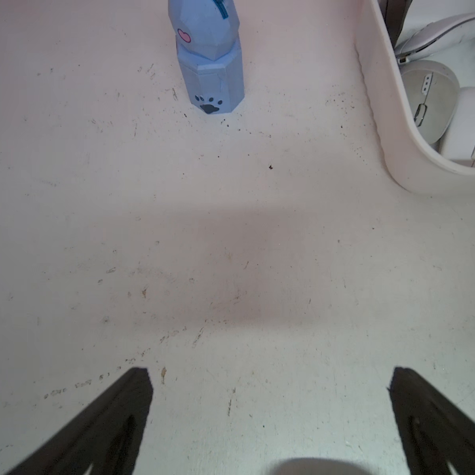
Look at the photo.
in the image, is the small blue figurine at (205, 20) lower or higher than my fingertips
higher
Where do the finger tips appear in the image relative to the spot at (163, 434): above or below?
above
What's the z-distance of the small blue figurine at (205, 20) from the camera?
20.5 cm
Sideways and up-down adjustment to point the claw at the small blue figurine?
4.9 cm left / 13.3 cm up
